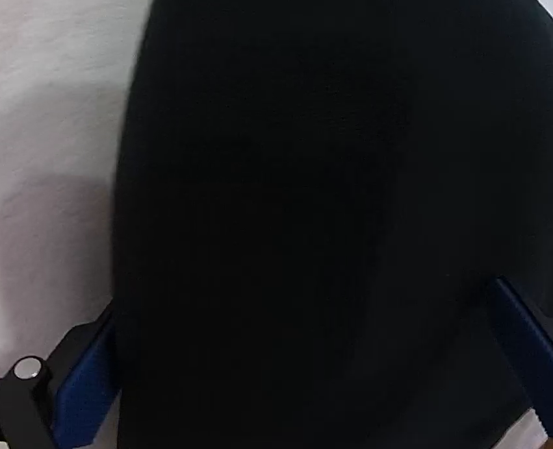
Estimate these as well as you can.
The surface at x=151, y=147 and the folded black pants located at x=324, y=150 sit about 1.7 inches from each other.
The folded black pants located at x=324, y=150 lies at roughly 3.7 inches from the camera.
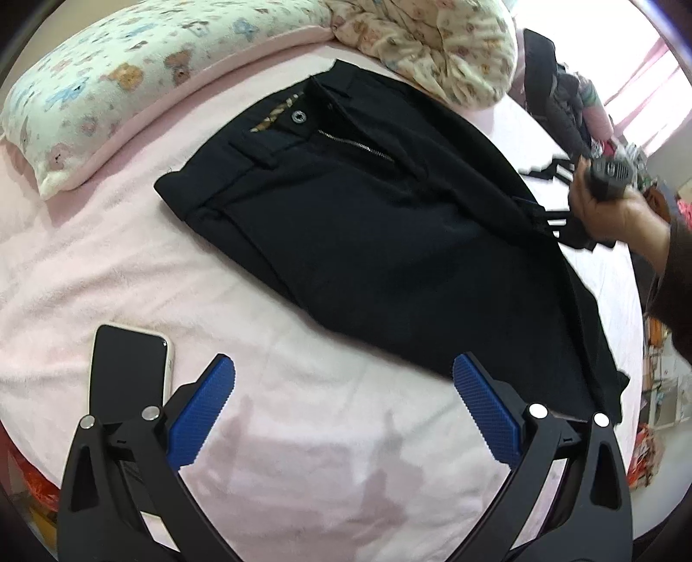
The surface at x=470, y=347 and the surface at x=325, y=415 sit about 5.8 inches from each other.
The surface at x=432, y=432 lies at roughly 7.5 inches from the camera.
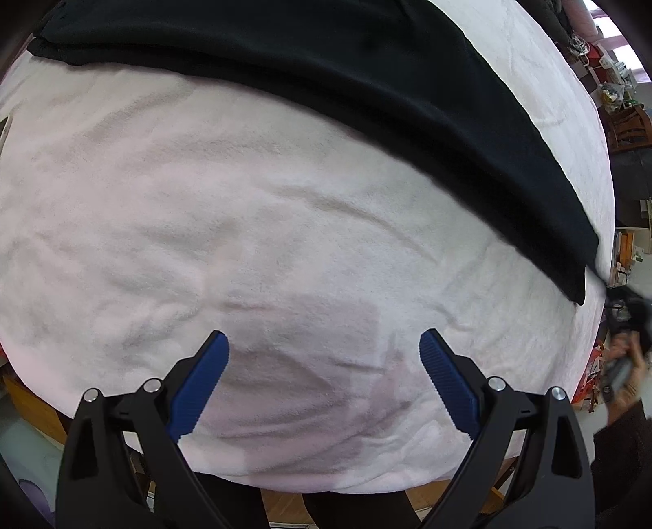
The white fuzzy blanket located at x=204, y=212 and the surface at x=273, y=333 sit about 3.4 inches from each other.
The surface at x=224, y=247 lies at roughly 5.6 inches from the camera.
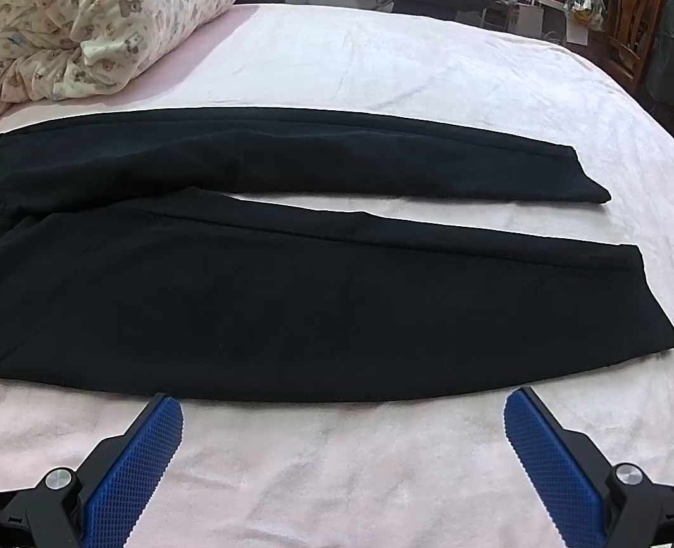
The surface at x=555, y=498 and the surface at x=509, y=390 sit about 8.2 inches from each other.
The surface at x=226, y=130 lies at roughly 15.6 inches from the camera.
